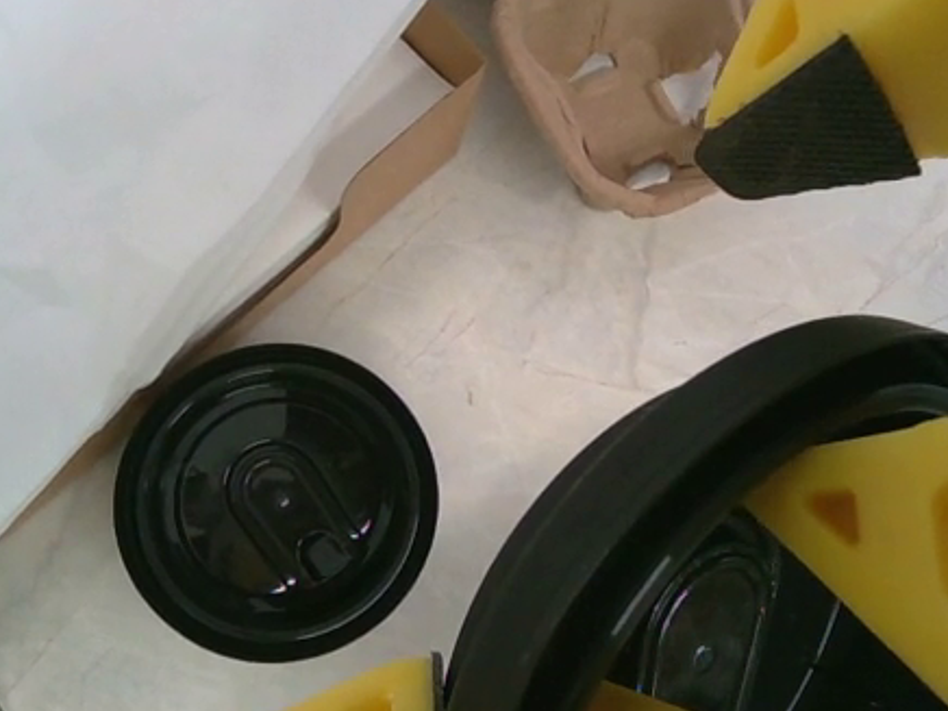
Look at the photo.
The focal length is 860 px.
### To be horizontally centred in the wrist-camera photo, does the lid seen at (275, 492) need to move right or left?
Right

### Would the lid turn out narrow enough for fingers spreading to 0.04 metres? True or false?
False

